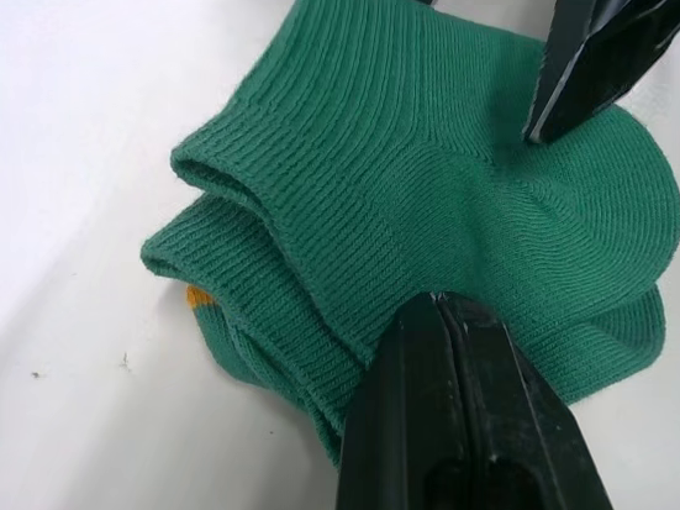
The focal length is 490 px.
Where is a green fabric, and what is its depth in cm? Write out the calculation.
Position in the image: (365, 169)
Edge pixels: (238, 90), (604, 386)
Size in pixels = sqrt((604 - 238)**2 + (386 - 90)**2) = 471 px
Physical size ~ 9.3 cm
Distance = focal length * physical size / size in pixels = 490 * 9.3 / 471 = 9.7 cm
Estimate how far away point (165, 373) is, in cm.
12.1
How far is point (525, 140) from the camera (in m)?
0.110
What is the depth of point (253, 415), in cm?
11.6
